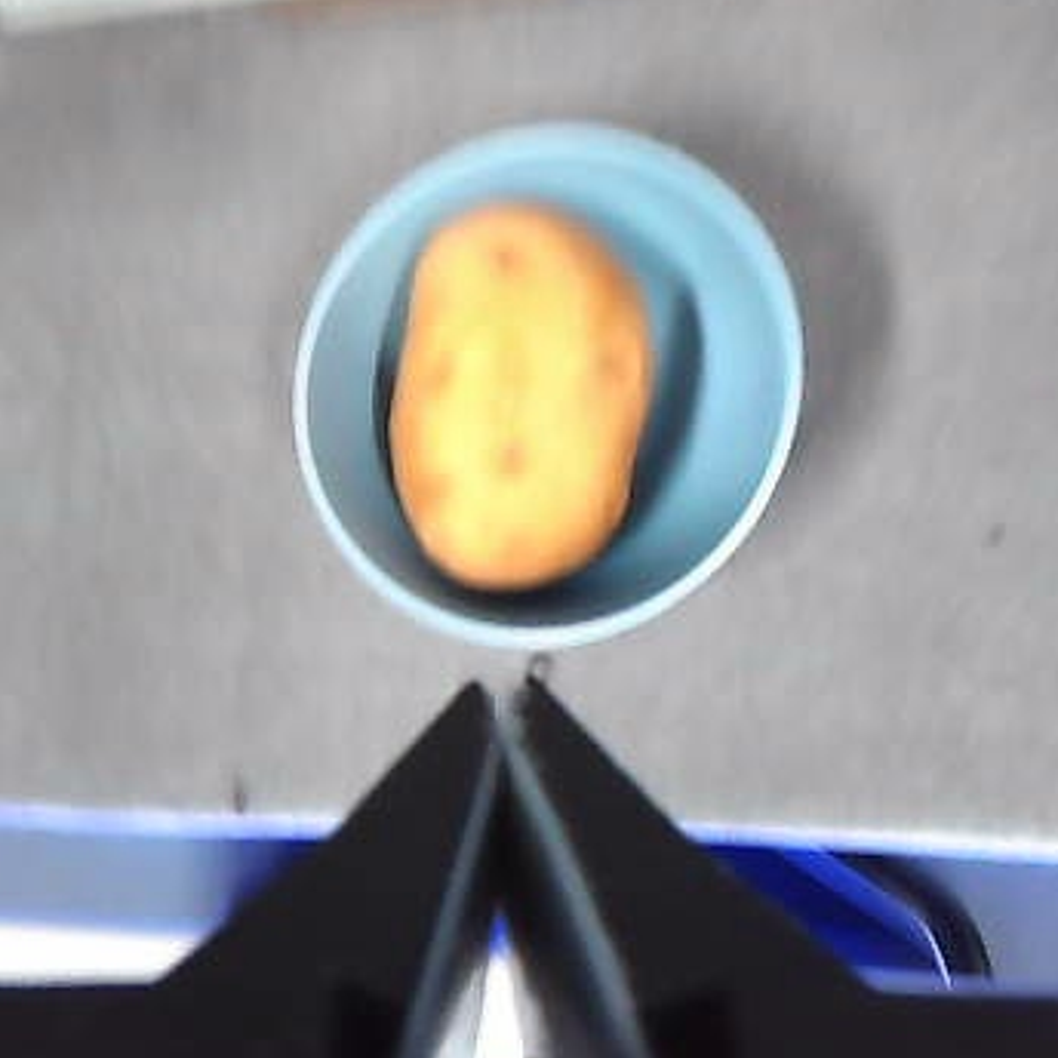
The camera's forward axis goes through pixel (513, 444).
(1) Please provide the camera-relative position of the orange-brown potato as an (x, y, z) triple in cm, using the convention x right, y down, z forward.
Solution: (0.1, -1.0, 30.5)
